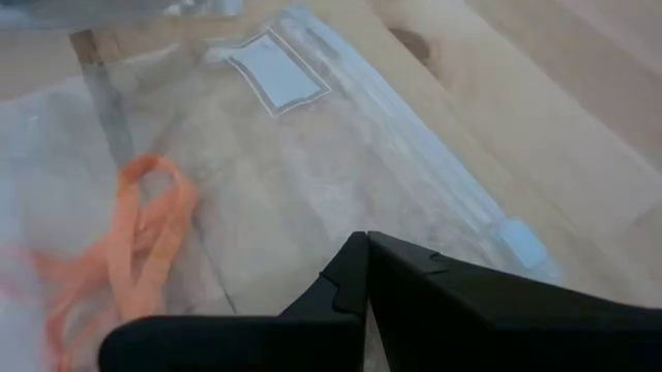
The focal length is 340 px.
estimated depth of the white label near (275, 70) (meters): 0.143
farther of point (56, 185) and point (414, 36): point (414, 36)
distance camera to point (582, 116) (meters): 0.134
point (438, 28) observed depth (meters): 0.154
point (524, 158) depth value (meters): 0.125
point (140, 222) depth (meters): 0.113
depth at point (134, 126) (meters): 0.130
